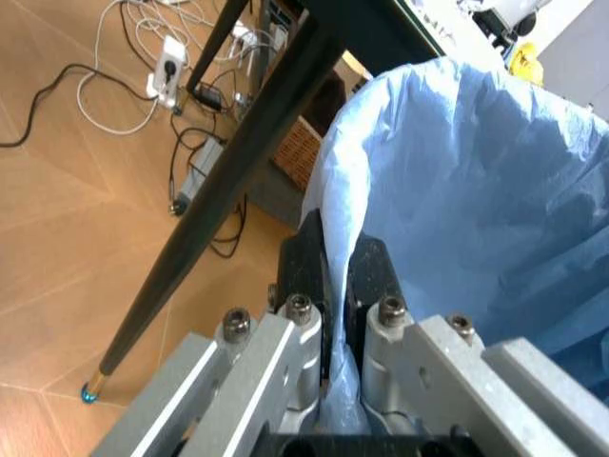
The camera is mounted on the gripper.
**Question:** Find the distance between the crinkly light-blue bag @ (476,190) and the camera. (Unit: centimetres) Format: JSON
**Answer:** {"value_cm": 19.9}

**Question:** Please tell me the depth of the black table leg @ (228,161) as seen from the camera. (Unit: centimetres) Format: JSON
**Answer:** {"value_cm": 37.8}

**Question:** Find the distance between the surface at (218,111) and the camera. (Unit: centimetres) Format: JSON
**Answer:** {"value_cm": 130.8}

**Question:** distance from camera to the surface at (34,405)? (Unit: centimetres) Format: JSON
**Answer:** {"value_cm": 59.9}

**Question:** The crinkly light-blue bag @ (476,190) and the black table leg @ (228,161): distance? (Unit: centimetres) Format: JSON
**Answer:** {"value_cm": 27.7}

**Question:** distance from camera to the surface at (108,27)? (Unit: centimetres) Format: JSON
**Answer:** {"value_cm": 111.2}

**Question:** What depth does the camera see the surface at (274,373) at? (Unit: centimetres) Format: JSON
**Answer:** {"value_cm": 7.3}

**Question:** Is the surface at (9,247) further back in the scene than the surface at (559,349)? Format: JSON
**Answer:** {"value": true}

